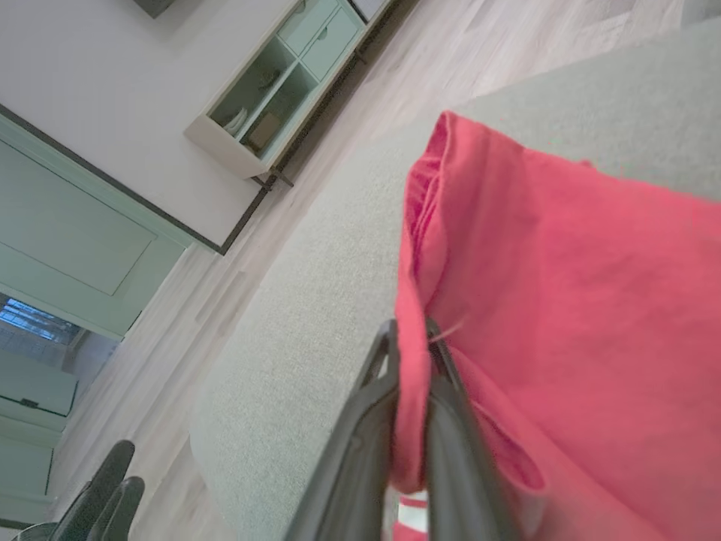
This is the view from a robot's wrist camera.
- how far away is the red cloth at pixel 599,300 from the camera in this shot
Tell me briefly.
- The camera is 13.3cm from the red cloth at pixel 599,300.
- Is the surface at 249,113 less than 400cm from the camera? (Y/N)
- Y
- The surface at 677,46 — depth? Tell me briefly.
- Close to 22.0cm.
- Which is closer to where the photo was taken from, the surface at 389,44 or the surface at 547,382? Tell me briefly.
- The surface at 547,382, I think.
